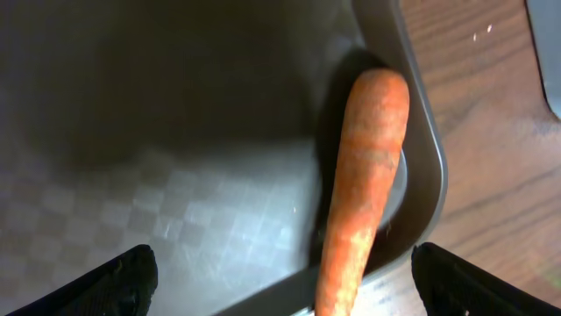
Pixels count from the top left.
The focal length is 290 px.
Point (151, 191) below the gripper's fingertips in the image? No.
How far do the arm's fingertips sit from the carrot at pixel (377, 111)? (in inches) 2.8in.
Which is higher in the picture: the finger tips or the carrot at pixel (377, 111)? The carrot at pixel (377, 111).
